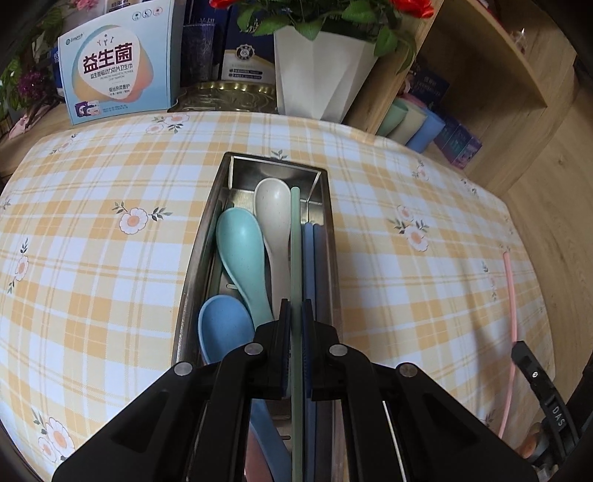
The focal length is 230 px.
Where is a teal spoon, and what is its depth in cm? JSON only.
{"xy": [239, 240], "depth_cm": 17.2}
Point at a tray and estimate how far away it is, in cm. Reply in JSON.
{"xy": [239, 173], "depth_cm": 20.4}
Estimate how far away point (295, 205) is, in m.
0.170
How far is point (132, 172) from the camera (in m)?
0.200
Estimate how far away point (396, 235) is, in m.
0.243
